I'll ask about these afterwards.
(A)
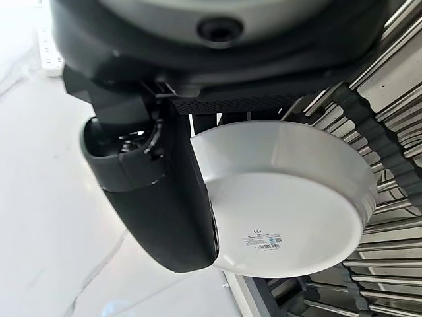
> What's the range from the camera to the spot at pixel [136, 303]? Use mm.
337
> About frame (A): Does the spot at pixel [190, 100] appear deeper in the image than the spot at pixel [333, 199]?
No
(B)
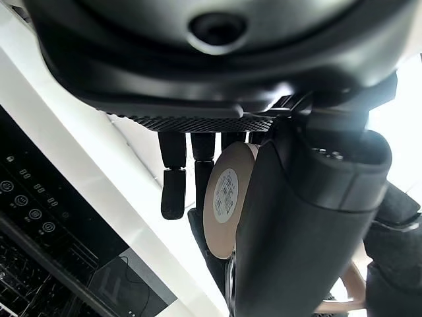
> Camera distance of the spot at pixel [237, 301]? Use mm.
85
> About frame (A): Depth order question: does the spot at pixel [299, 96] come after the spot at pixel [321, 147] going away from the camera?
No
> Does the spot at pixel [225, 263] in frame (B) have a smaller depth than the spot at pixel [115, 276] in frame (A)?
Yes
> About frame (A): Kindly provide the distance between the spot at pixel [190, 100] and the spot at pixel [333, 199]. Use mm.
106
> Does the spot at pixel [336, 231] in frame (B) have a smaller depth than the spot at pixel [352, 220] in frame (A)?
Yes
